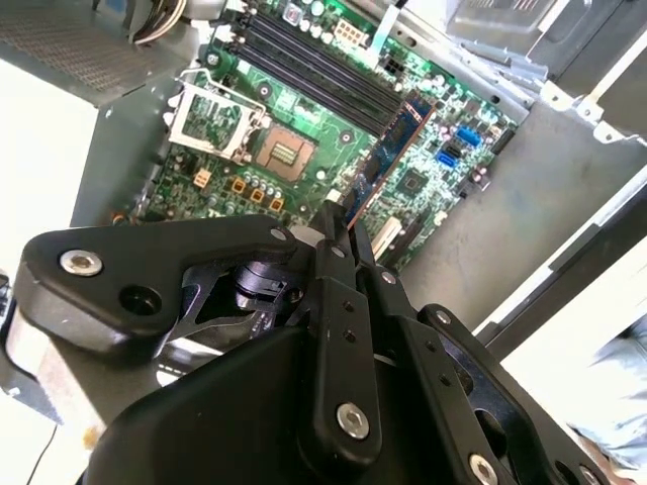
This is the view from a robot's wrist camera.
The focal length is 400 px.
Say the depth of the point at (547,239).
10.1 inches

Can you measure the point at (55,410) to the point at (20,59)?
7.2 inches

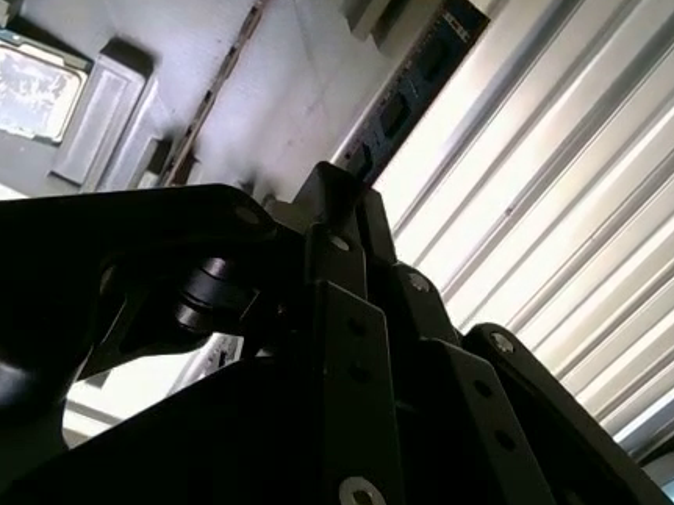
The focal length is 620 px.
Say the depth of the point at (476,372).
3.7 inches

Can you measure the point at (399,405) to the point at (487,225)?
7.1 inches

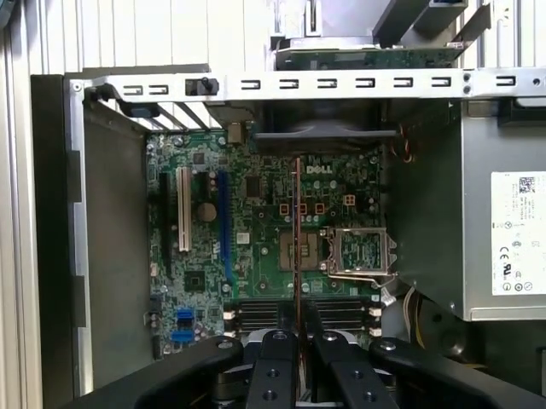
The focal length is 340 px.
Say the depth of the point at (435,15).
13.0 inches

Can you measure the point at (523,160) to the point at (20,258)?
18.5 inches

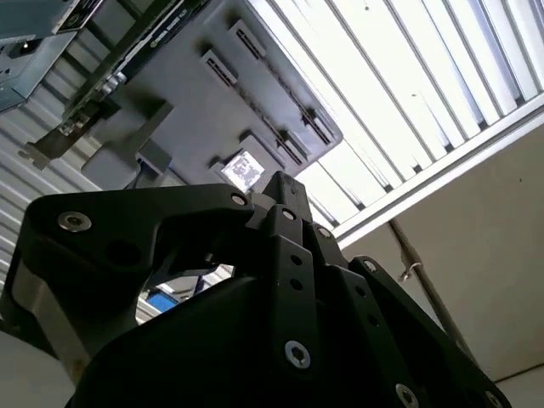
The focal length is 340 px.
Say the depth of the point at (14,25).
8.2 inches

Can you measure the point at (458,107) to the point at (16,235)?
21.8 inches

